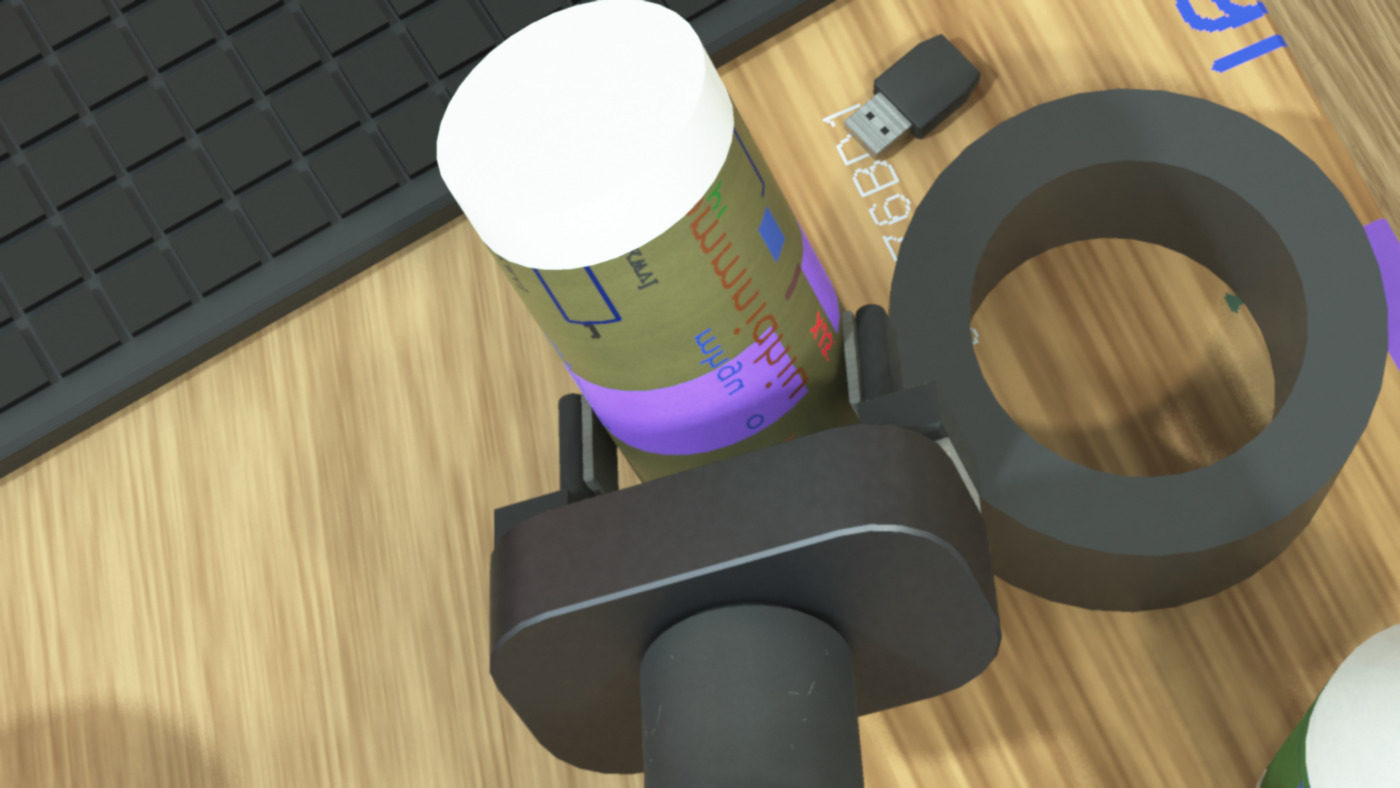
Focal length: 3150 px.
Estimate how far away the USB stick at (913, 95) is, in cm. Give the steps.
Actual size ≈ 3.4 cm
Endpoints: (858, 142), (963, 55)
Apparent size = √((963 − 858)² + (142 − 55)²) = 136 px
Distance from the camera = focal length × actual size ÷ apparent size = 3150 × 3.4 ÷ 136 = 78.8 cm
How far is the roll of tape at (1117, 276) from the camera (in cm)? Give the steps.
Actual size ≈ 11.8 cm
Endpoints: (1035, 106), (1260, 568)
Apparent size = √((1260 − 1035)² + (568 − 106)²) = 514 px
Distance from the camera = focal length × actual size ÷ apparent size = 3150 × 11.8 ÷ 514 = 72.3 cm
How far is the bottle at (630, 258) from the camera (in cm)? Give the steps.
Actual size ≈ 5.4 cm
Endpoints: (531, 314), (775, 179)
Apparent size = √((775 − 531)² + (314 − 179)²) = 279 px
Distance from the camera = focal length × actual size ÷ apparent size = 3150 × 5.4 ÷ 279 = 61.0 cm
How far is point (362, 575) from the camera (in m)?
0.74
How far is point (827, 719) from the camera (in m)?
0.58
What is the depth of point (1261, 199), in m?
0.72
